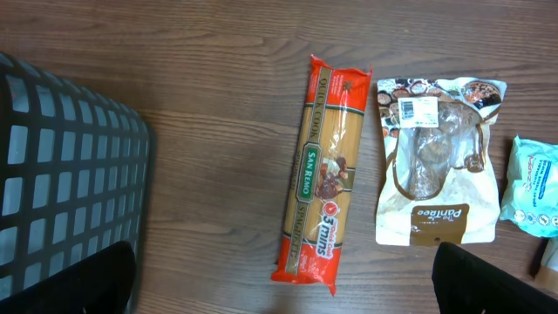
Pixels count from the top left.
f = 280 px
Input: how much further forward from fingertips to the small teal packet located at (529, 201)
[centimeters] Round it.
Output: 23 cm.
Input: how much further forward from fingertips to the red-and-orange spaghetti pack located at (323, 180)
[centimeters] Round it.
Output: 25 cm.
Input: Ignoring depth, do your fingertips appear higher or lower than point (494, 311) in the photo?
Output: Higher.
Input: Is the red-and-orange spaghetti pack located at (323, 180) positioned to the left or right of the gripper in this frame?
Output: Right.
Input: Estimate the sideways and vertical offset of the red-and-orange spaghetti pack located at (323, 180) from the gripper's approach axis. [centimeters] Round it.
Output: Right: 6 cm and down: 12 cm.
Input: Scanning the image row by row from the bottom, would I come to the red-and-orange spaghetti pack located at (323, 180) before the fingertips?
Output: No.
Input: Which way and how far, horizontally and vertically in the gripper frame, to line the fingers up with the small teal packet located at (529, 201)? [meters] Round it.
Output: Right: 0.32 m and down: 0.13 m.
